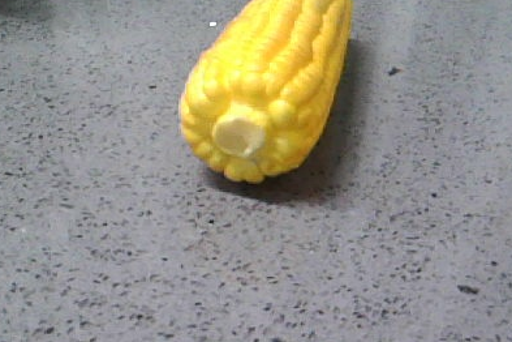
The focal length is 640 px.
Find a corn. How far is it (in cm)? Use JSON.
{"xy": [269, 65], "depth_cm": 20.7}
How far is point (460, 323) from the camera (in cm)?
18.7
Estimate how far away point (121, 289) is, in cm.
18.3
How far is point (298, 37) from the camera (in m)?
0.226
